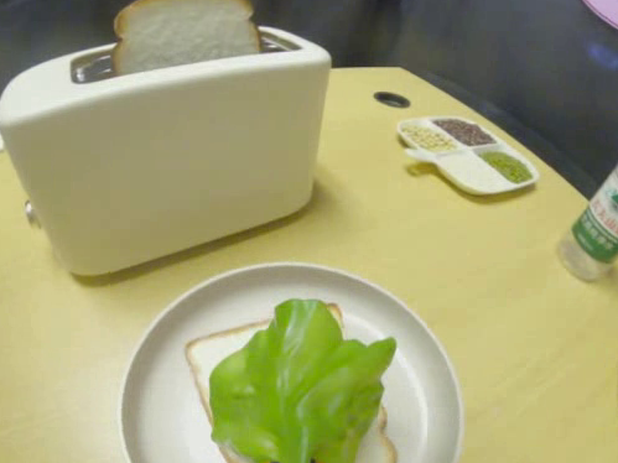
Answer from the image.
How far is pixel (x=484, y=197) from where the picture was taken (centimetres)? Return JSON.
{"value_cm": 42.5}
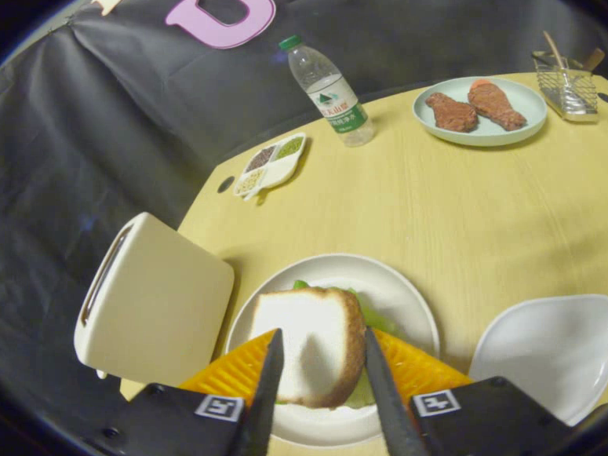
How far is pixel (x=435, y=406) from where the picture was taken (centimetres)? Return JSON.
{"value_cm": 5.3}
